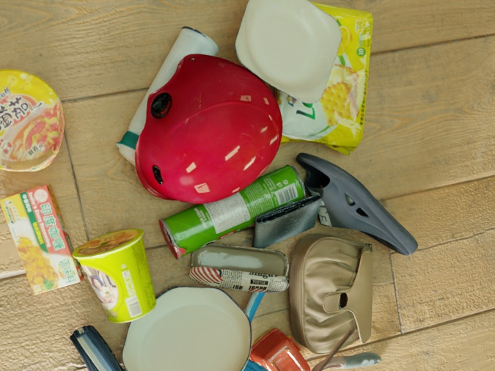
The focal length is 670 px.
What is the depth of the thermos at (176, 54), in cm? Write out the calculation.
Edge pixels: (204, 34), (117, 148)
True span across the line of sight ~ 22.4 cm
Span in pixels = sqrt((204 - 117)**2 + (148 - 34)**2) = 143 px
Depth = focal length * true span / span in pixels = 670 * 22.4 / 143 = 105.0 cm
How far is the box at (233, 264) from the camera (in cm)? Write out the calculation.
Edge pixels: (190, 262), (288, 274)
True span across the line of sight ~ 16.0 cm
Span in pixels = sqrt((288 - 190)**2 + (274 - 262)**2) = 99 px
Depth = focal length * true span / span in pixels = 670 * 16.0 / 99 = 108.3 cm
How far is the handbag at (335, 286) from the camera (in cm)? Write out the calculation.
Edge pixels: (327, 234), (327, 353)
True span across the line of sight ~ 20.3 cm
Span in pixels = 353 - 234 = 119 px
Depth = focal length * true span / span in pixels = 670 * 20.3 / 119 = 114.3 cm
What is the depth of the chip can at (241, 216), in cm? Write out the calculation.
Edge pixels: (164, 240), (302, 181)
True span across the line of sight ~ 24.3 cm
Span in pixels = sqrt((302 - 164)**2 + (240 - 181)**2) = 150 px
Depth = focal length * true span / span in pixels = 670 * 24.3 / 150 = 108.5 cm
